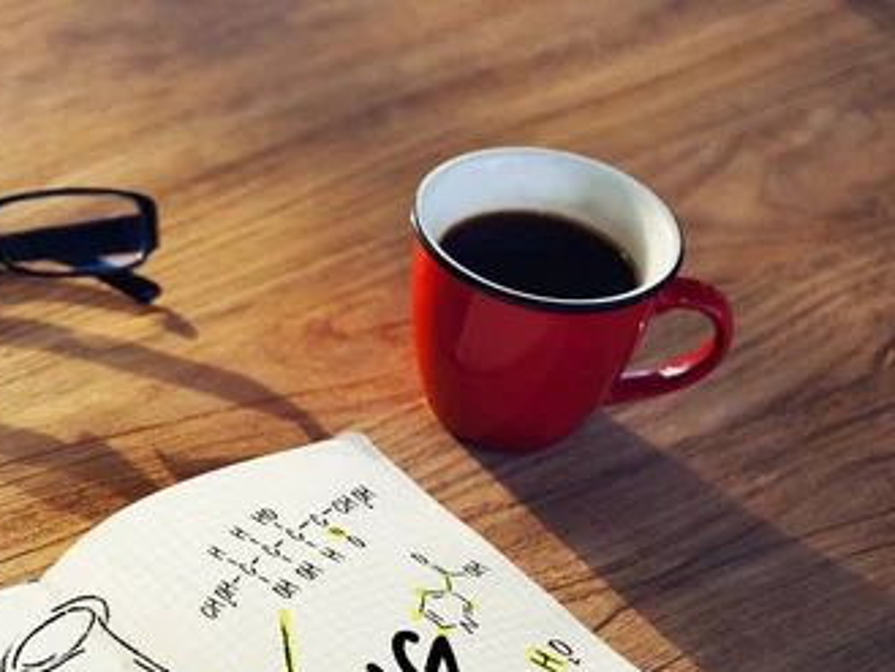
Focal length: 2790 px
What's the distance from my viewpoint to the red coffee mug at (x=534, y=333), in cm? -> Roughly 88.0 cm.
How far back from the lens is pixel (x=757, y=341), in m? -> Roughly 0.970 m.
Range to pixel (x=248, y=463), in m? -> Roughly 0.896 m.
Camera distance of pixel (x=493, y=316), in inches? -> Roughly 34.7 in.
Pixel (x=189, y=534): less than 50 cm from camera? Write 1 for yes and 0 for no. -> 0
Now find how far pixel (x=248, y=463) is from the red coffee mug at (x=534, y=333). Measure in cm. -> Roughly 9.9 cm.
